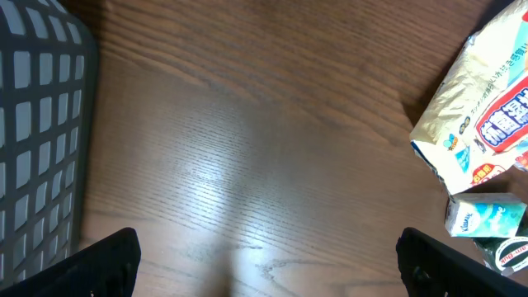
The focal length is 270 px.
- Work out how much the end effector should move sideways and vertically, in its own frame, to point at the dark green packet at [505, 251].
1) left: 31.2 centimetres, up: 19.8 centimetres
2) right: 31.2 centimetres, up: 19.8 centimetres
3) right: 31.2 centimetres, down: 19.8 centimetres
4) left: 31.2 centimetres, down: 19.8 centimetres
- 3) right: 31.2 centimetres, down: 19.8 centimetres
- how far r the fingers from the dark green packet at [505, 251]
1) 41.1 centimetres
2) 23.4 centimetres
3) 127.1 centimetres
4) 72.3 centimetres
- 1) 41.1 centimetres
